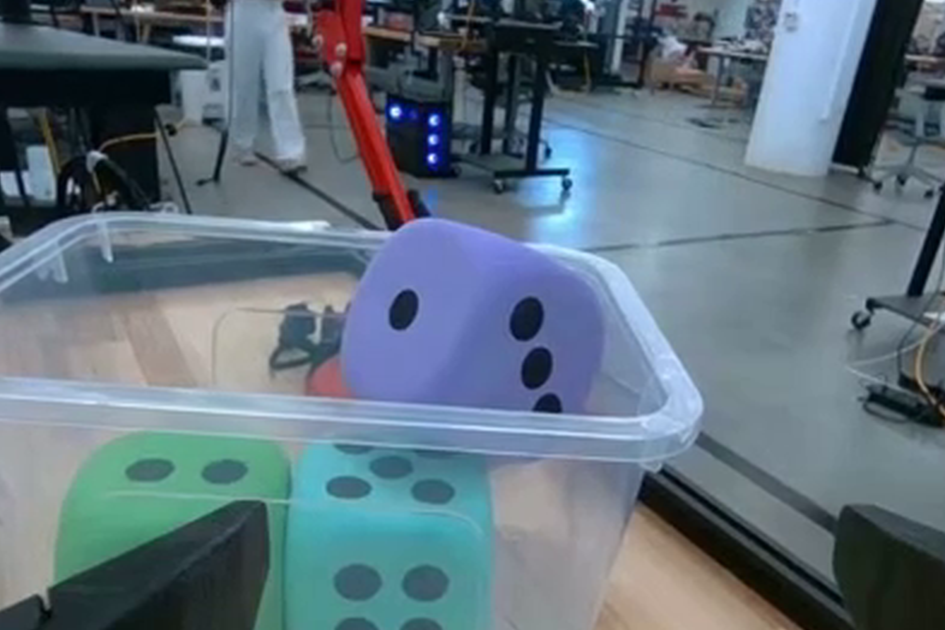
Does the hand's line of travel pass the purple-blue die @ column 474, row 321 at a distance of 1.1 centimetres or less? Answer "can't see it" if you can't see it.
no
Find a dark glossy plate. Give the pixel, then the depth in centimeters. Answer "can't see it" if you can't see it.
can't see it
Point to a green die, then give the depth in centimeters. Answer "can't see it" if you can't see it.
column 145, row 503, 23.9 centimetres
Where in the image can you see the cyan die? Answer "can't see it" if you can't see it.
column 385, row 559
